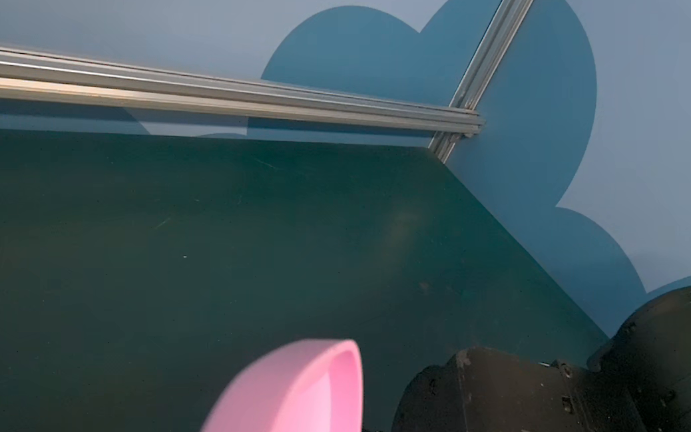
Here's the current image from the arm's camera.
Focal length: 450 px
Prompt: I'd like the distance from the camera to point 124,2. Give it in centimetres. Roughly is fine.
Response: 52cm.

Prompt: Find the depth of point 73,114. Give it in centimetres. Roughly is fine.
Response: 54cm.

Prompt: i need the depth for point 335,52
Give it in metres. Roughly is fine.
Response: 0.67m.

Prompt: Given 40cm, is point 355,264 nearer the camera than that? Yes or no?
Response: No.

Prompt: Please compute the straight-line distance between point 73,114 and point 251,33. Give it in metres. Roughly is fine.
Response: 0.20m.

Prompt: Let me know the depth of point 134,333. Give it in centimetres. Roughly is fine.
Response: 39cm.

